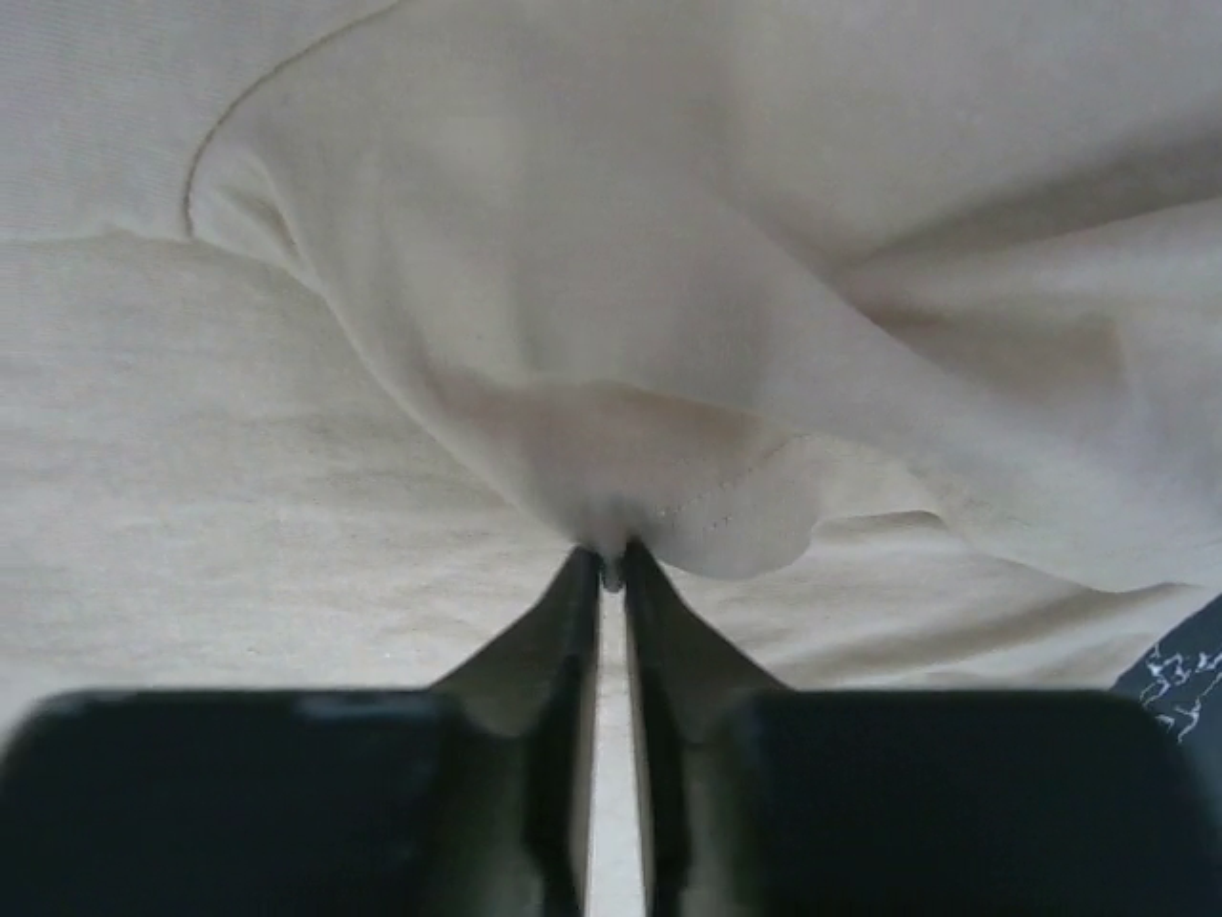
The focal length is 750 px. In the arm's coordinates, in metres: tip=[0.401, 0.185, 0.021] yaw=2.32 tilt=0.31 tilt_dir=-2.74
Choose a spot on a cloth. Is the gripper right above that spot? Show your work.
Cloth: pixel (396, 300)
Going straight down, the gripper lands at: (609, 564)
Offset right in the picture ~ -0.032 m
Offset up in the picture ~ 0.055 m
Picture right, in the arm's axes = (cos(yaw), sin(yaw)) = (cos(2.32), sin(2.32)) = (-0.681, 0.732)
Picture up, in the arm's axes = (-sin(yaw), cos(yaw)) = (-0.732, -0.681)
Move = offset right * picture right + offset up * picture up = -0.032 * (-0.681, 0.732) + 0.055 * (-0.732, -0.681) = (-0.018, -0.061) m
Goal = tip + move = (0.401, 0.185) + (-0.018, -0.061) = (0.383, 0.124) m
Distance to move = sqrt((-0.018)**2 + (-0.061)**2) = 0.064 m
Lined up (within 0.02 m)? 0.064 >= 0.02, so no
